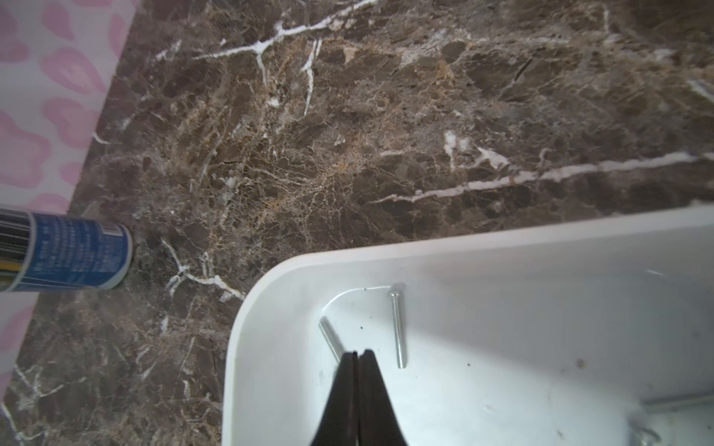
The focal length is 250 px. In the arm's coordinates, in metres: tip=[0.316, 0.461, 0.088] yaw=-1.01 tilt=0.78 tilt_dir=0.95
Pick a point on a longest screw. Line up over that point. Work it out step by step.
Longest screw: pixel (395, 293)
Going straight down, the gripper lands at: (395, 337)
Error right in the image ≈ 0.002 m
Error up in the image ≈ 0.025 m
Image right, in the arm's axes = (cos(yaw), sin(yaw)) = (cos(-1.01), sin(-1.01)) = (0.532, -0.847)
Image up, in the arm's axes = (-sin(yaw), cos(yaw)) = (0.847, 0.532)
Move = error right × image right + error up × image up = 0.002 × (0.532, -0.847) + 0.025 × (0.847, 0.532) = (0.022, 0.012) m
Goal = tip + move = (0.316, 0.461) + (0.022, 0.012) = (0.338, 0.473) m
Distance to move = √(0.022² + 0.012²) = 0.025 m
Lined up before the move (within 0.02 m)? 0.025 ≥ 0.02, so no
